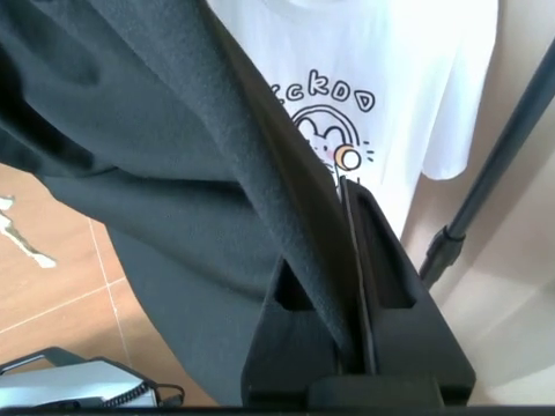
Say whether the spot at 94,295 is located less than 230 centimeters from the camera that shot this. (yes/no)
Yes
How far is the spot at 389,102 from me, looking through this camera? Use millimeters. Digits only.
526
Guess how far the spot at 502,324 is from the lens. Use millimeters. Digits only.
817
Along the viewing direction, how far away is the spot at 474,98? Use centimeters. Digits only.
49.4
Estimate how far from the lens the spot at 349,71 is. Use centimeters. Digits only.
52.1
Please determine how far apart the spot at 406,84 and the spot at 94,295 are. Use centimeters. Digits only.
120.8
